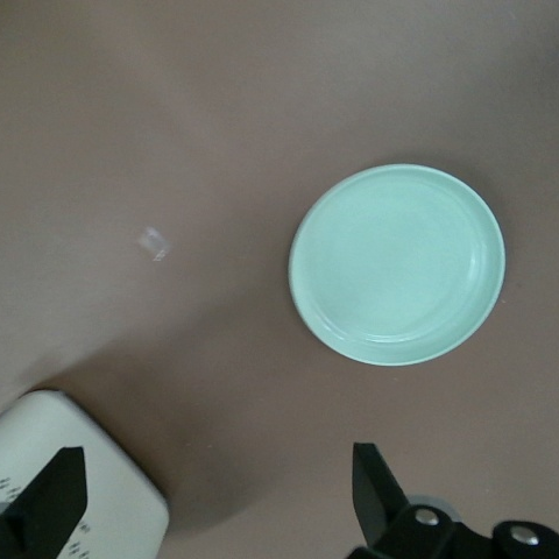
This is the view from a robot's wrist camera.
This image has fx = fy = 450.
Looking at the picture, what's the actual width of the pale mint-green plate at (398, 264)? ~20.0 cm
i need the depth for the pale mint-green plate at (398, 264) ~44.8 cm
